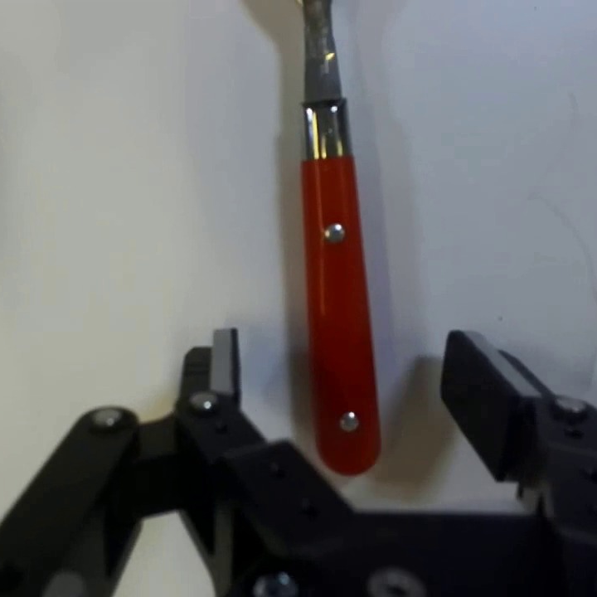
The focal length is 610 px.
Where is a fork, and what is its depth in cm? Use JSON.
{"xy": [335, 274], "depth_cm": 16.0}
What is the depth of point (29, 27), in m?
0.176
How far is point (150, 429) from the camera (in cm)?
12.1
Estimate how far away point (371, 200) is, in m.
0.170
